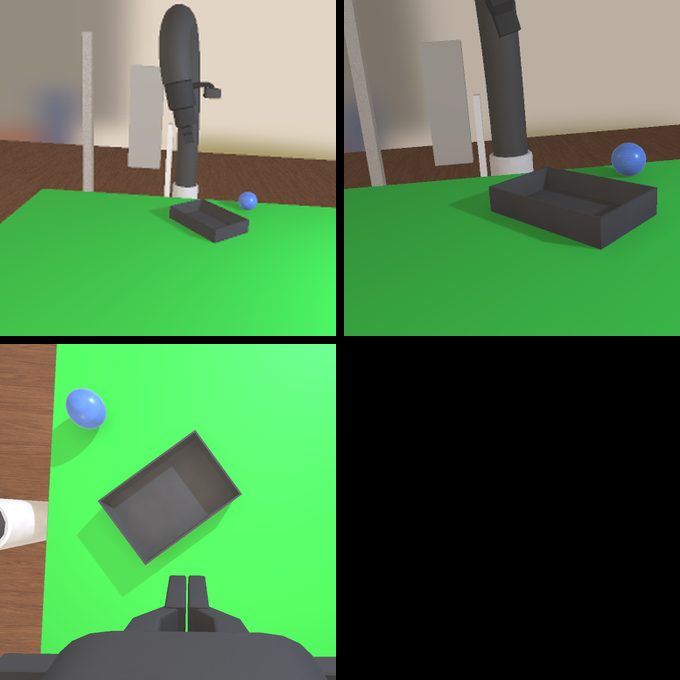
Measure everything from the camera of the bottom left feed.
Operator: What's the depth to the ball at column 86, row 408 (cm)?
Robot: The depth is 30.4 cm.
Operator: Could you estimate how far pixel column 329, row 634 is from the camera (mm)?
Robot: Looks like 319 mm.
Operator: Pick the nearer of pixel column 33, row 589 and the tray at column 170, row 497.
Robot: Looks like the tray at column 170, row 497.
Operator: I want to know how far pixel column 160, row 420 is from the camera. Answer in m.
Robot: Depth: 0.346 m.
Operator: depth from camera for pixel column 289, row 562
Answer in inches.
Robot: 12.8 in or so.
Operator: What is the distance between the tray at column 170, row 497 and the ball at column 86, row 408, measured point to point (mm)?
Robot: 179 mm or so.
